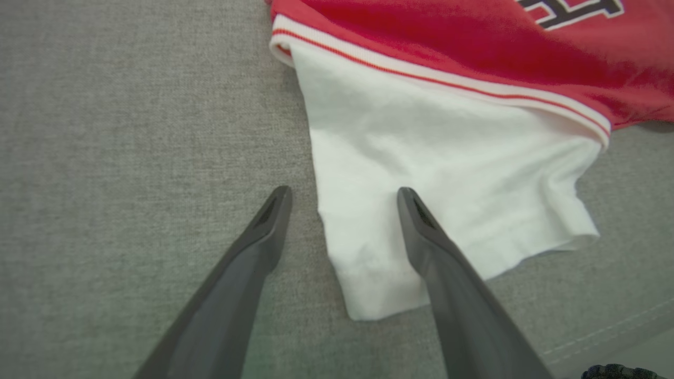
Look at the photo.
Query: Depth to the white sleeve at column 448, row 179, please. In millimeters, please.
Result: Looks like 109 mm.
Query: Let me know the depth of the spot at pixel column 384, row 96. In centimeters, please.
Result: 10.3 cm, roughly.
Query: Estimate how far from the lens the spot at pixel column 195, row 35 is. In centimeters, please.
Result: The depth is 12.1 cm.
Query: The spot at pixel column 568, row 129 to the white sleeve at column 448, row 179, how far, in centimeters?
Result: I'd say 6.6 cm.
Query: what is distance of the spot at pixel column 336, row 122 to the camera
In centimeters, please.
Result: Close to 10.9 cm.
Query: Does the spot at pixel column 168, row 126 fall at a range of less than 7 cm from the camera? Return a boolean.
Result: false
